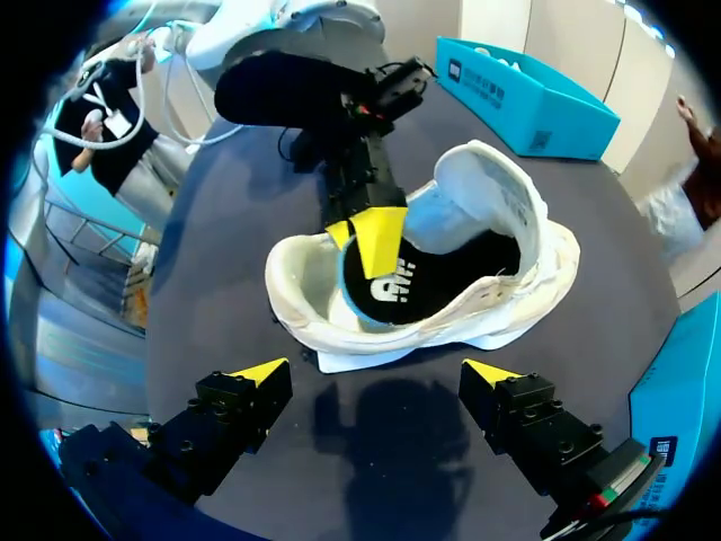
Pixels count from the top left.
> Estimate how far from the lens pixel (377, 121) is.
~11.3cm
> Report the depth difference of pixel (496, 96) with respect to the black insole near (394, 284).
~13.7cm
> Measure the straight-line distance from pixel (377, 121) to the black insole near (394, 284).
~10.0cm
> What is the depth value of pixel (367, 469)?
~16.1cm
> depth from camera for pixel (537, 360)
~18.8cm
> Pixel (496, 96) to pixel (175, 233), how far?
~60.8cm
